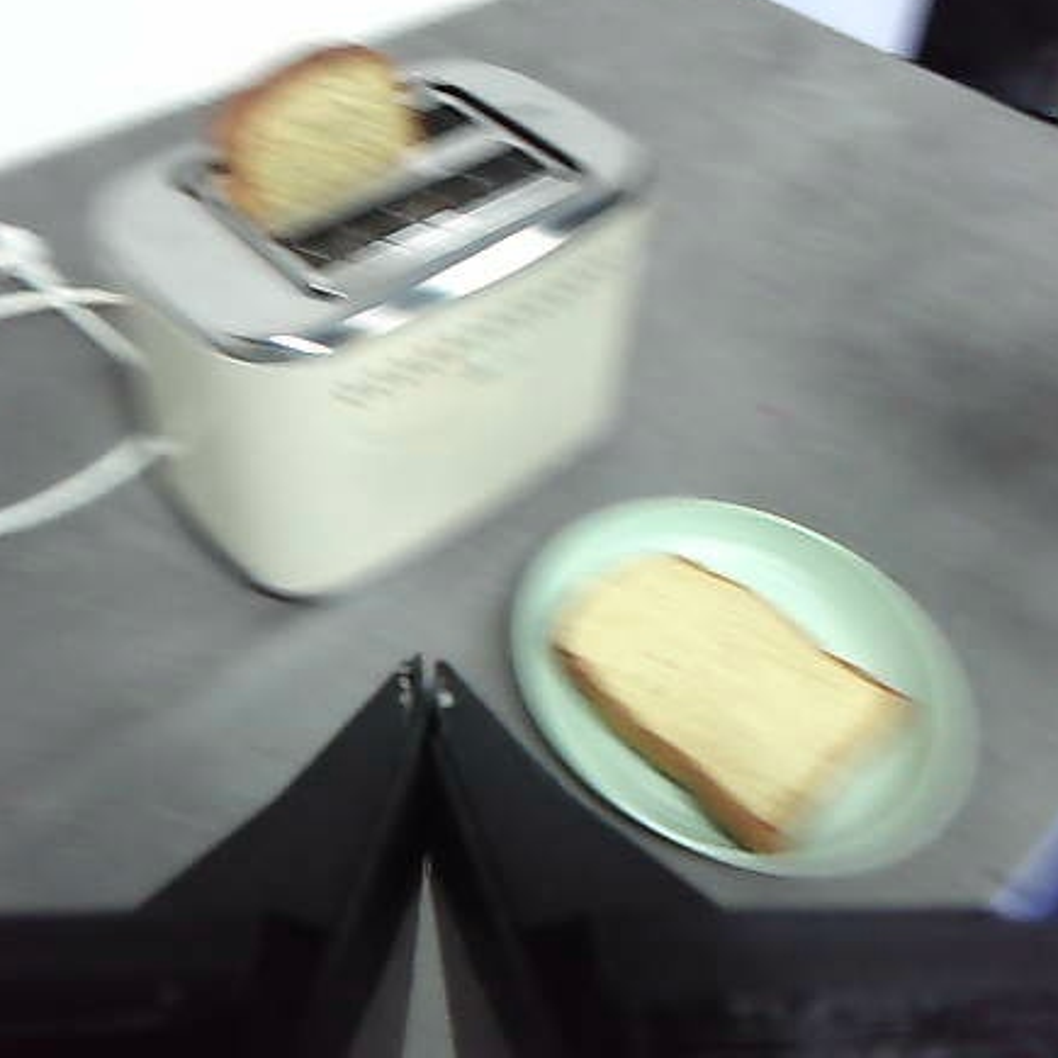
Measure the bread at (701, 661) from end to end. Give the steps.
True size ≈ 13.9 cm
Edges: (605, 575), (833, 780)
Size in pixels = √((833 - 605)² + (780 - 575)²) = 307 px
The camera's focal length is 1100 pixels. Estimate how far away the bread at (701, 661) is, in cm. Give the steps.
Distance = focal length · true size / size in pixels = 1100 · 13.9 / 307 = 49.8 cm
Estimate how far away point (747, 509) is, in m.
0.606
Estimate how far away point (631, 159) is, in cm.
52.4
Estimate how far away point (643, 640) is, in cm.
53.6
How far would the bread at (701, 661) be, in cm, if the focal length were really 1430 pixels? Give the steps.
Distance = focal length · true size / size in pixels = 1430 · 13.9 / 307 = 64.7 cm
